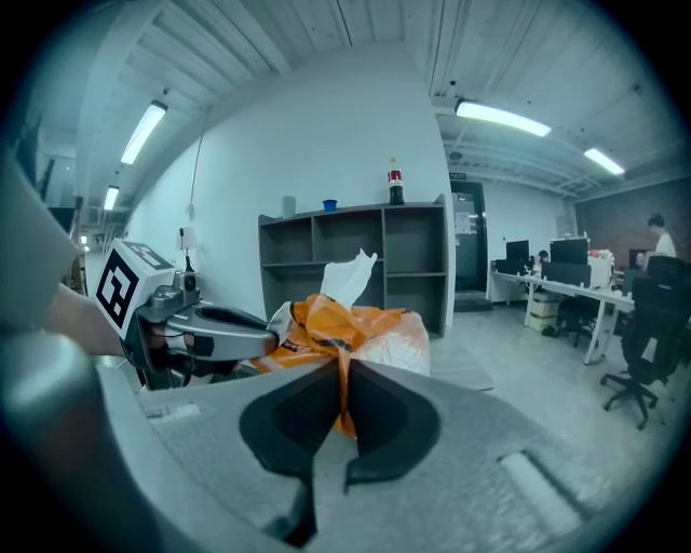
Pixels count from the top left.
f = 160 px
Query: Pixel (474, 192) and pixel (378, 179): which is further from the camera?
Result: Pixel (474, 192) lies farther out.
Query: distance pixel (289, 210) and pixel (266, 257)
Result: Looks like 0.281 m.
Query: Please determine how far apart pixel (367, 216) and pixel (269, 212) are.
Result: About 0.595 m apart.
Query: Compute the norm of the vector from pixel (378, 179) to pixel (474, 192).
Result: About 3.566 m, straight-line.
